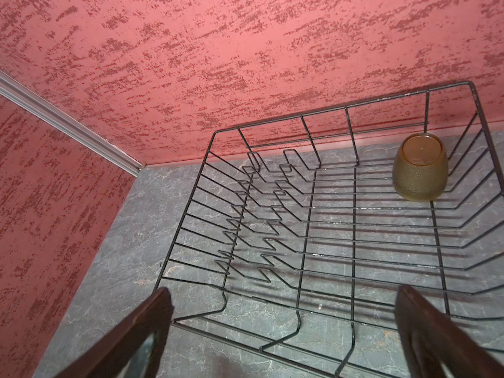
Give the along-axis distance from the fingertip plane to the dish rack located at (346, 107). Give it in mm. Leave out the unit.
312
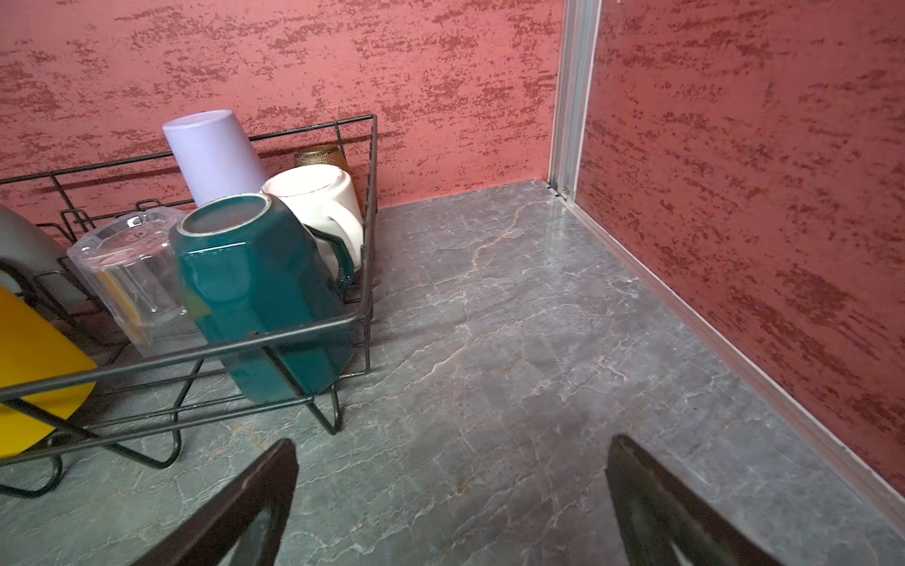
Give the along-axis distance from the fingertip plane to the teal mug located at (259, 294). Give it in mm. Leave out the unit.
84
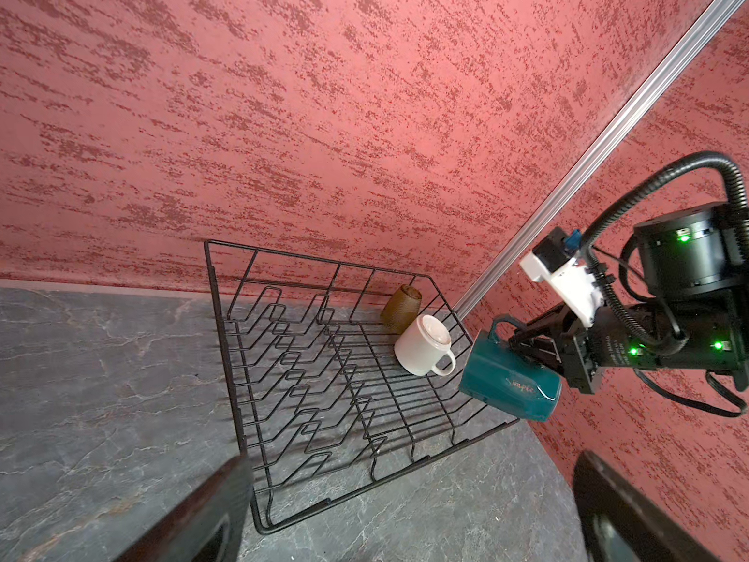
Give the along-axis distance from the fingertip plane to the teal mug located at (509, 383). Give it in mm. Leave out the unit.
235
